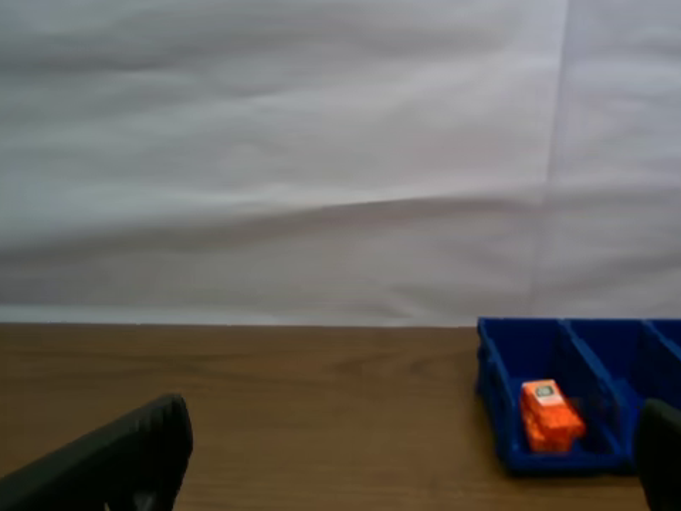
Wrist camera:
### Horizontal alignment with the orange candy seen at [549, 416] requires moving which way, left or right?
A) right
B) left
A

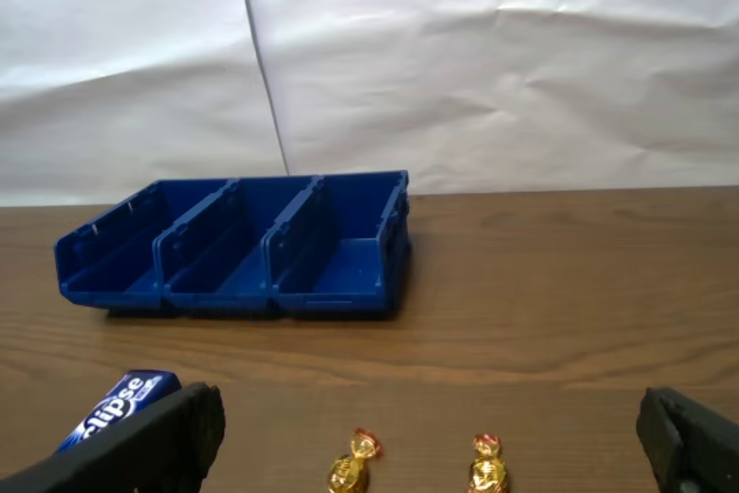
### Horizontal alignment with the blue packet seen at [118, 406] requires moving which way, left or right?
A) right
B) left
B

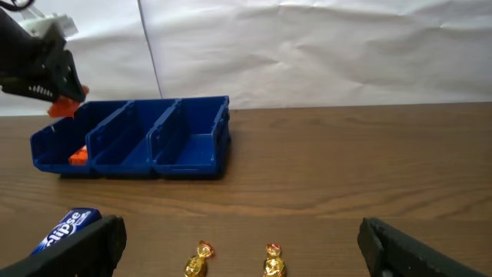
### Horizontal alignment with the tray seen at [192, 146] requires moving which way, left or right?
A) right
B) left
B

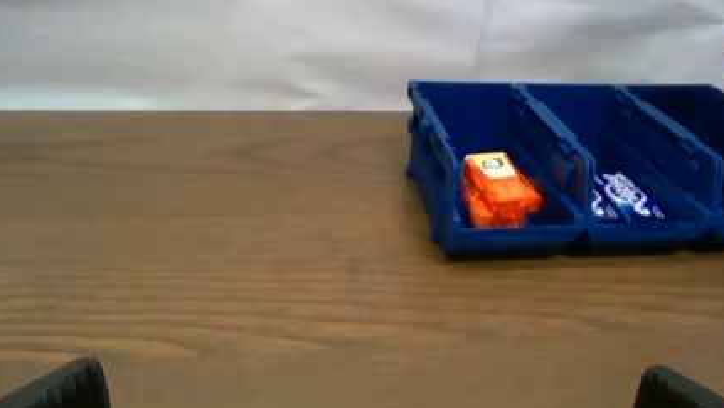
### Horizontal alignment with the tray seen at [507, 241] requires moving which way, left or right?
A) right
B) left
A

